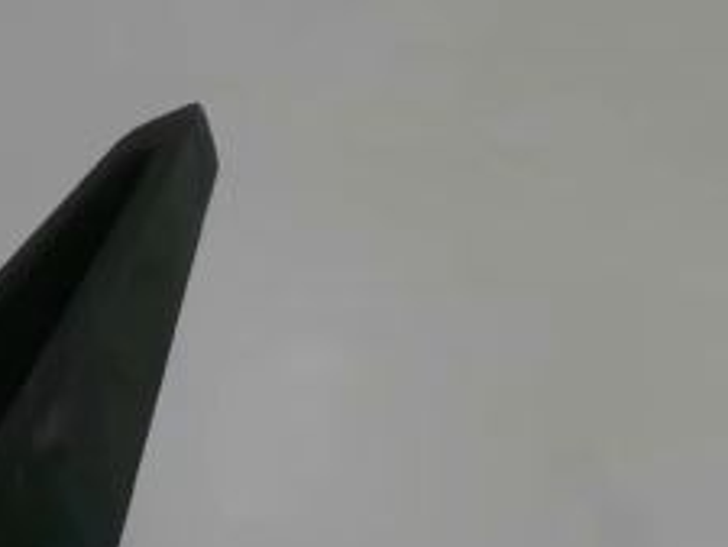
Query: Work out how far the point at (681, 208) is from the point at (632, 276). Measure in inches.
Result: 1.3 inches
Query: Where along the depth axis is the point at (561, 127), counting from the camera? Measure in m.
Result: 0.337 metres
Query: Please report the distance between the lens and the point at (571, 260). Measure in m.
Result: 0.298 metres
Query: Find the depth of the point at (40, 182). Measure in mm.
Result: 352 millimetres
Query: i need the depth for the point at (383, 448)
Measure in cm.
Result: 26.8 centimetres
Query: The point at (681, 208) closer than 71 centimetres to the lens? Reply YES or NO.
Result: YES
